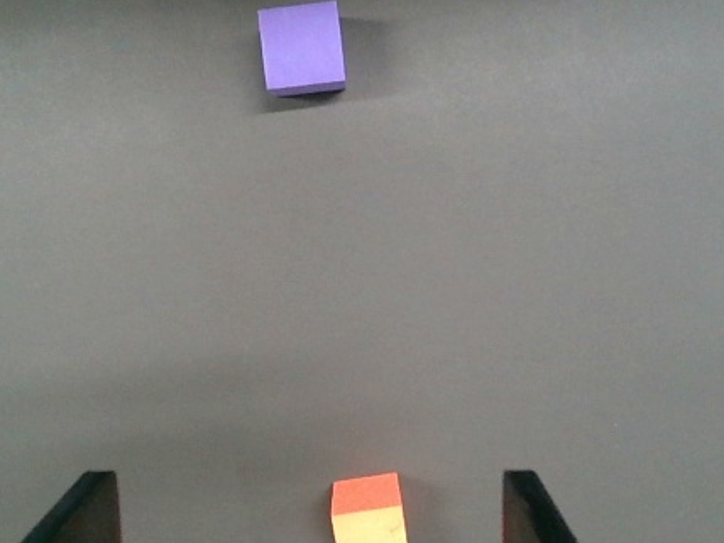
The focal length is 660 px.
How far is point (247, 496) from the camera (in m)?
0.619
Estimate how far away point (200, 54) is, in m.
0.557
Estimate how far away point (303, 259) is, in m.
0.582
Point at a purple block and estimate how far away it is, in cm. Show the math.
Position in the image: (300, 36)
Endpoints: (297, 5), (307, 93)
Size in pixels = √((307 − 297)² + (93 − 5)²) = 89 px
Actual size ≈ 6.6 cm
Distance from the camera = focal length × actual size ÷ size in pixels = 660 × 6.6 ÷ 89 = 48.9 cm
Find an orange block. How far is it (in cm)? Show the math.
Position in the image: (367, 510)
Endpoints: (333, 532), (404, 521)
Size in pixels = √((404 − 333)² + (532 − 521)²) = 72 px
Actual size ≈ 6.1 cm
Distance from the camera = focal length × actual size ÷ size in pixels = 660 × 6.1 ÷ 72 = 55.9 cm
